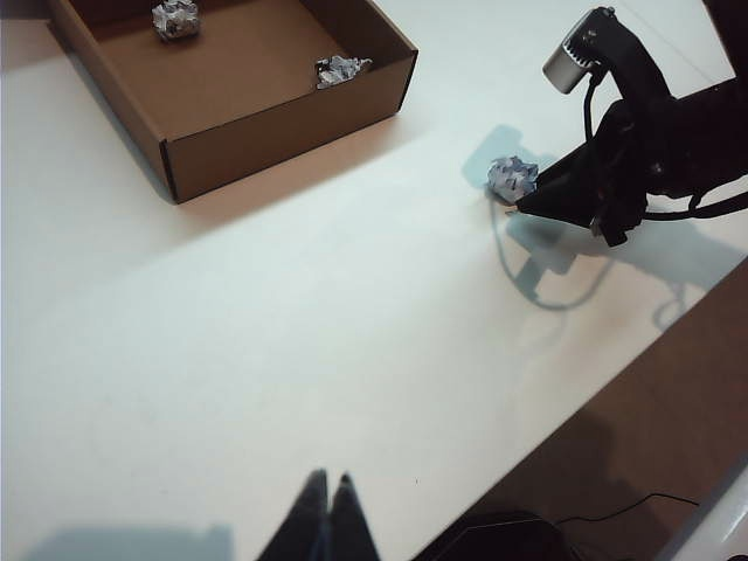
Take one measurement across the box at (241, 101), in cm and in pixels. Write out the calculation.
Physical size ≈ 22.2 cm
Edges: (109, 101), (402, 101)
Size in pixels = 402 − 109 = 293 px
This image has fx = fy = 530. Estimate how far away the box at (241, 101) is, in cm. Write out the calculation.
Distance = focal length × physical size / size in pixels = 530 × 22.2 / 293 = 40.2 cm
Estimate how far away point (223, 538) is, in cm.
29.1
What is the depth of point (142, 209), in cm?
37.1
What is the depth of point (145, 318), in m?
0.34
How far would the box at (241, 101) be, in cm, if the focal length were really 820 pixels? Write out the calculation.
Distance = focal length × physical size / size in pixels = 820 × 22.2 / 293 = 62.1 cm
